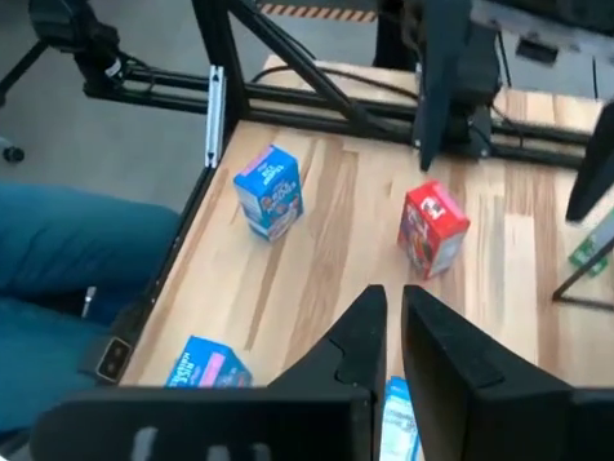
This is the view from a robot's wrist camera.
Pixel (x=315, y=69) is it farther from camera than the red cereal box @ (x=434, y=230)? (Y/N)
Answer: Y
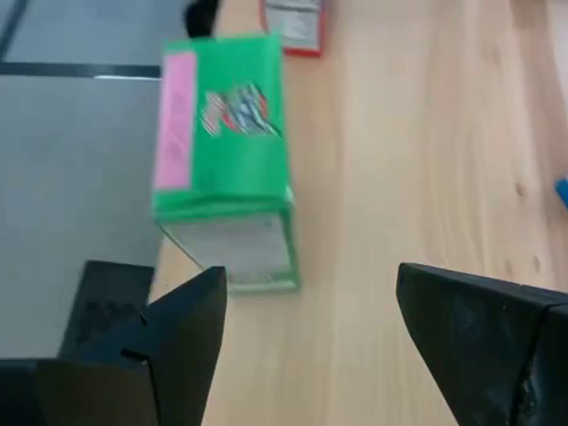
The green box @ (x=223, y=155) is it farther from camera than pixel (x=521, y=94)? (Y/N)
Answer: N
